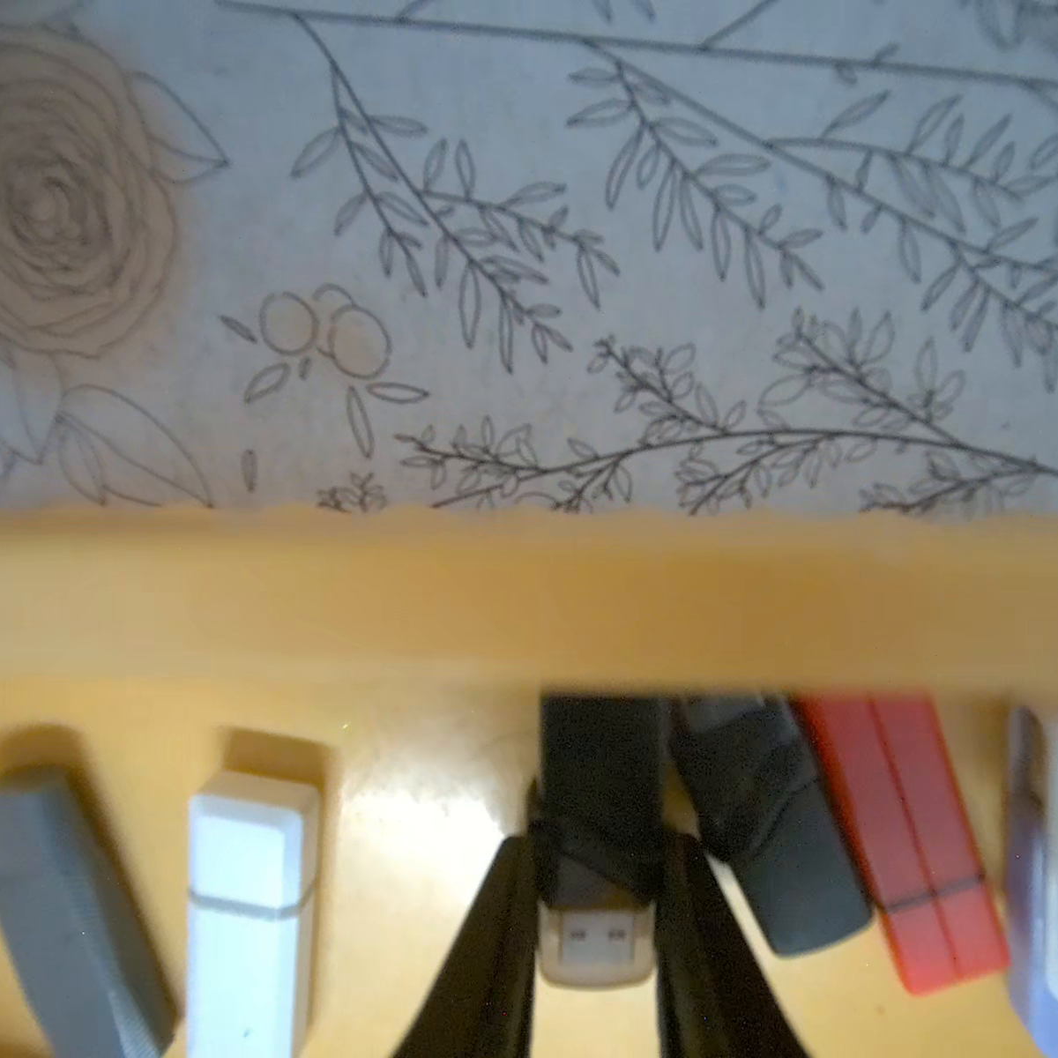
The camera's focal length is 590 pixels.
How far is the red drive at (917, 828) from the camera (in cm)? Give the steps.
True span ≈ 1.8 cm
Endpoints: (853, 850), (965, 813)
Span in the image = sqrt((965 - 853)^2 + (850 - 813)^2) = 118 px
Depth = focal length * true span / span in the image = 590 * 1.8 / 118 = 9.0 cm
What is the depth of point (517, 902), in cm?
7.8
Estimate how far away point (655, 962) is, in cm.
8.7
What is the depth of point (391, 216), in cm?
8.3
